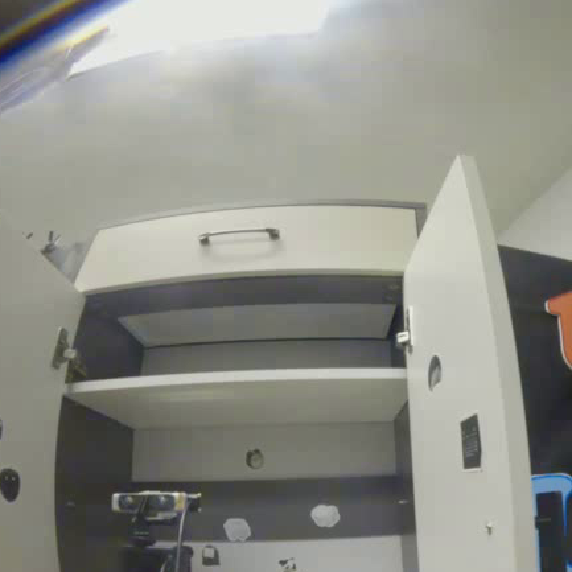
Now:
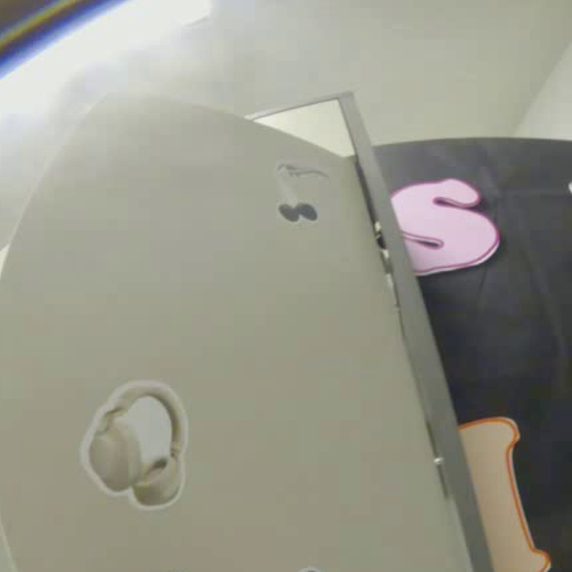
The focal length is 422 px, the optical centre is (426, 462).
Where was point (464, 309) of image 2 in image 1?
hidden
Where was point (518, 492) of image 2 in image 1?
hidden
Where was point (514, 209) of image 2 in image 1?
hidden
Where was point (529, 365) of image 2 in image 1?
hidden
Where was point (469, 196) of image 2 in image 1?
hidden
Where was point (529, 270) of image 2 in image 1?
hidden
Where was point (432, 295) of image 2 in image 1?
hidden
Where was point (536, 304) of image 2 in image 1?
hidden
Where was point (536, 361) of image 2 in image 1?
hidden
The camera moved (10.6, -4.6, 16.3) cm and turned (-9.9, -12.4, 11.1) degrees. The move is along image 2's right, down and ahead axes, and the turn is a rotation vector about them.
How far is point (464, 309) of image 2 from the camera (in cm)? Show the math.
Match in image 1: hidden, so can't triangulate
Estimated depth ≈ 66.9 cm
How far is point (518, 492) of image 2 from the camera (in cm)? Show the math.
Match in image 1: hidden, so can't triangulate
Estimated depth ≈ 68.8 cm
